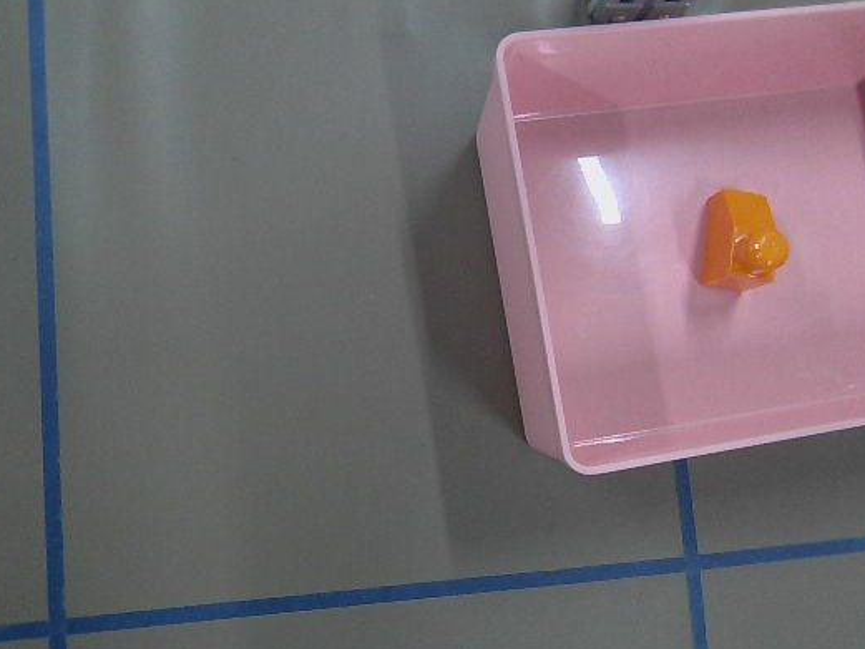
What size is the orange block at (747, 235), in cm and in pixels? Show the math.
Physical size ≈ 6.5 cm
Edge pixels: (742, 291), (751, 194)
Size in the image = √((751 − 742)² + (291 − 194)²) = 97 px
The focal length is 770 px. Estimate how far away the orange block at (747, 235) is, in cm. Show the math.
Distance from the camera = focal length × physical size / size in the image = 770 × 6.5 / 97 = 51.6 cm
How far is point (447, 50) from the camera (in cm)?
52.4
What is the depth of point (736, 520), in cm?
51.8
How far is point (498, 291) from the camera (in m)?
0.51
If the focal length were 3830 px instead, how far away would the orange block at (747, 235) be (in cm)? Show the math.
Distance from the camera = focal length × physical size / size in the image = 3830 × 6.5 / 97 = 256.6 cm
